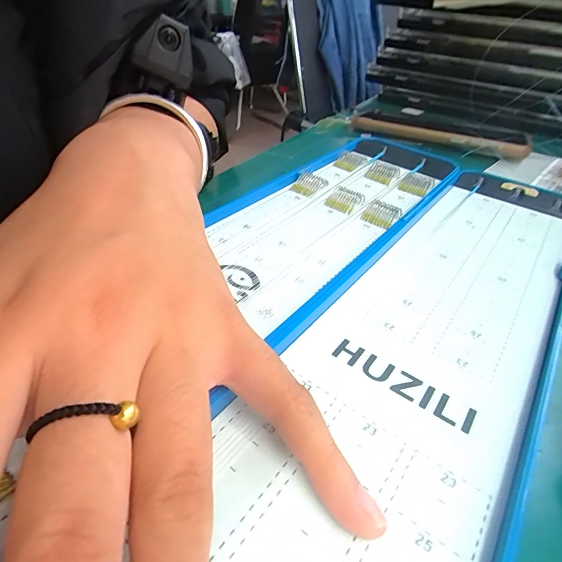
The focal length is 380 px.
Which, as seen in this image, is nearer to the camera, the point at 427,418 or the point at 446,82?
the point at 427,418

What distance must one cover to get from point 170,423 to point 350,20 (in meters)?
0.901

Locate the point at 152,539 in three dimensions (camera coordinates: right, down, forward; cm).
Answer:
(-2.5, 4.9, 7.2)

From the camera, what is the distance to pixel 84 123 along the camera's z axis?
194 millimetres

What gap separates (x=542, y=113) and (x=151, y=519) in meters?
0.563

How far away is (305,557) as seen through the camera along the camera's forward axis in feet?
0.305

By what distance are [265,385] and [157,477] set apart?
41 millimetres

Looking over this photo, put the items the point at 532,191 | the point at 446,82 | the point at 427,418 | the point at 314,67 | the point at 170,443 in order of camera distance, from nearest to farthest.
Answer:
the point at 170,443 < the point at 427,418 < the point at 532,191 < the point at 446,82 < the point at 314,67

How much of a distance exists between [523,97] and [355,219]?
385 millimetres

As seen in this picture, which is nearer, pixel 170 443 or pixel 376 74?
pixel 170 443

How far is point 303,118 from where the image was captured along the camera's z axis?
30.56 inches

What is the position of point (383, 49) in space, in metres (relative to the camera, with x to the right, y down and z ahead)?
(0.134, -0.304, 0.495)

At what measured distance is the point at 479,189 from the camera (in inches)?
11.12

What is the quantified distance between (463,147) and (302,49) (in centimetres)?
53.1

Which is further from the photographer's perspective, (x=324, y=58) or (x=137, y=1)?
(x=324, y=58)

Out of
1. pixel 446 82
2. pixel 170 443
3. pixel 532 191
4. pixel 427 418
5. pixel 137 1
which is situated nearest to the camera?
pixel 170 443

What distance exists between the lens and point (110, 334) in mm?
92

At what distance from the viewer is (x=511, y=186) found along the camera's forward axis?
28.7 cm

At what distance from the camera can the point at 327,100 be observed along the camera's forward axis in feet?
2.664

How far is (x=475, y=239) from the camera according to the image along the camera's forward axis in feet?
0.769

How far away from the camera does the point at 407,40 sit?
0.464m

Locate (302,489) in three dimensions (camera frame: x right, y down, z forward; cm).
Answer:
(0.6, 5.9, 10.6)

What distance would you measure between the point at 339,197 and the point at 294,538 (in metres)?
0.199
